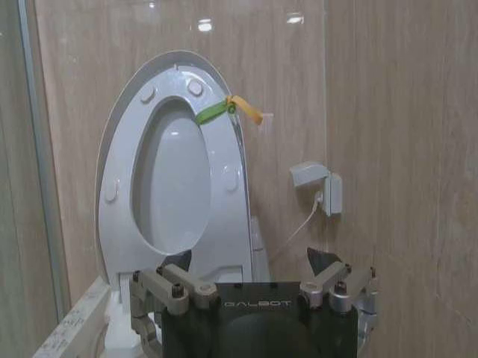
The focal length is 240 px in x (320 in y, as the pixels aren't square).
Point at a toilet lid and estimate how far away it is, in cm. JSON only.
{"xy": [172, 183], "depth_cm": 64.9}
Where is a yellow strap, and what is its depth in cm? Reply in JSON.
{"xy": [233, 98], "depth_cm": 58.0}
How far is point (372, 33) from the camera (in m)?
0.555
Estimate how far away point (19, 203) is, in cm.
85.7
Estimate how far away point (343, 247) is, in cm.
79.6
